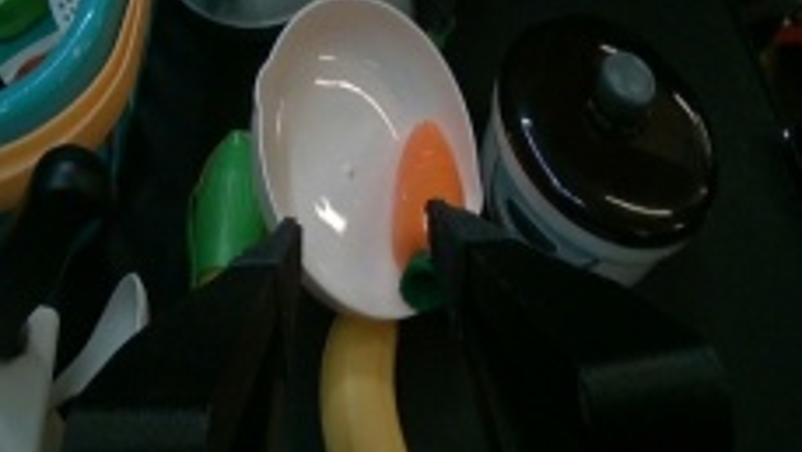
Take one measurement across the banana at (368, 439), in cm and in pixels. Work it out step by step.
Physical span ≈ 3.4 cm
Opposite edges: (323, 445), (399, 436)
Apparent span = √((399 − 323)² + (445 − 436)²) = 77 px
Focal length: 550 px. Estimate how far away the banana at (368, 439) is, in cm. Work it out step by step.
Distance = focal length × physical span / apparent span = 550 × 3.4 / 77 = 24.3 cm
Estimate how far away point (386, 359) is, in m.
0.245
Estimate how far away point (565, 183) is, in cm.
25.3
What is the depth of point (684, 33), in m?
0.423
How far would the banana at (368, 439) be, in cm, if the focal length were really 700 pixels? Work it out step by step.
Distance = focal length × physical span / apparent span = 700 × 3.4 / 77 = 30.9 cm
